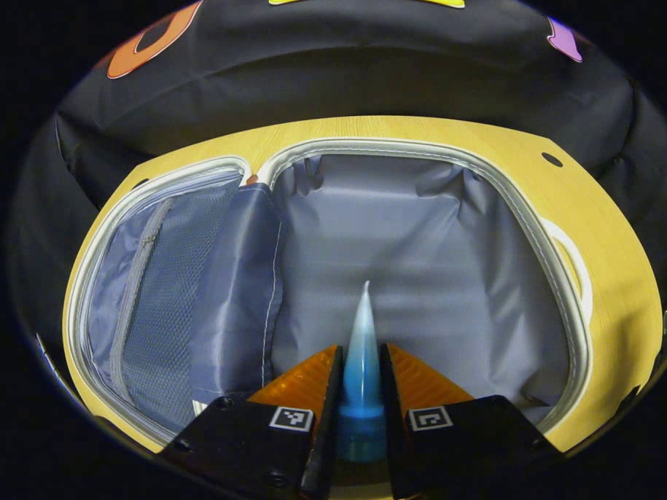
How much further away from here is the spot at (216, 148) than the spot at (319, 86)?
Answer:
53 millimetres
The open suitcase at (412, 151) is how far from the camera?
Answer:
183 millimetres
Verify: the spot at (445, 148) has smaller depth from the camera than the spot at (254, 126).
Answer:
Yes
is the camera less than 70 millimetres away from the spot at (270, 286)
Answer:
No
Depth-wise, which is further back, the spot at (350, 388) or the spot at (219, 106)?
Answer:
The spot at (219, 106)
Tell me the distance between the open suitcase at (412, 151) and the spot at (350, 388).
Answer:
210 millimetres
